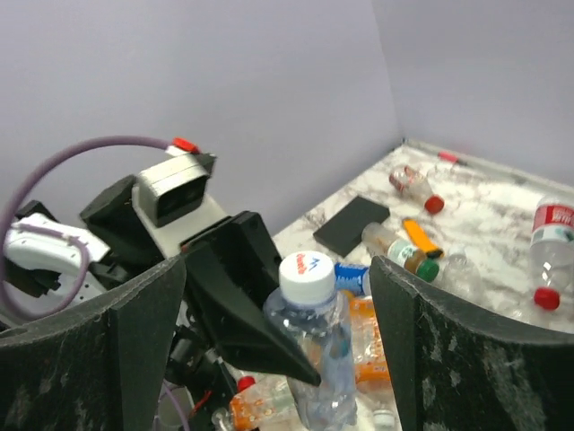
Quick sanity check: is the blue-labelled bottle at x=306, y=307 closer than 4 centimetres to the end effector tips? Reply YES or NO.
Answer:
NO.
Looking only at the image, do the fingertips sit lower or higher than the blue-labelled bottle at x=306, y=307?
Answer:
Higher.
